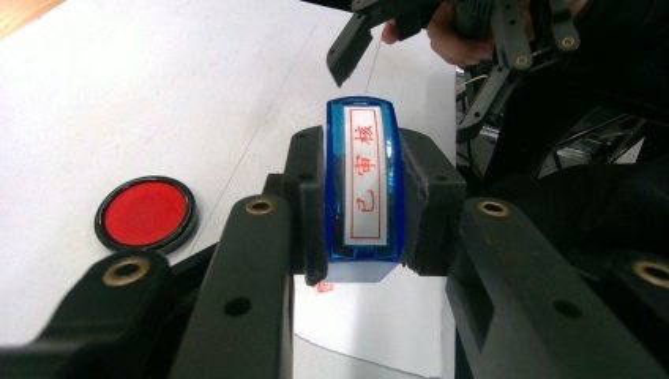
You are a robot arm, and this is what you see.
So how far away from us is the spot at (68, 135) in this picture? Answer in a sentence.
The picture puts the spot at (68, 135) at a depth of 0.300 meters.
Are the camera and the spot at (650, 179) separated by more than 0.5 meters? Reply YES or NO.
NO
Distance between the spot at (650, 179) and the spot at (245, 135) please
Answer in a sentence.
Taking depth into account, the spot at (650, 179) and the spot at (245, 135) are 0.337 meters apart.
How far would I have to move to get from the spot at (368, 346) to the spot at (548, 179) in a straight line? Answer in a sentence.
A string stretched from the spot at (368, 346) to the spot at (548, 179) would measure 0.263 meters.
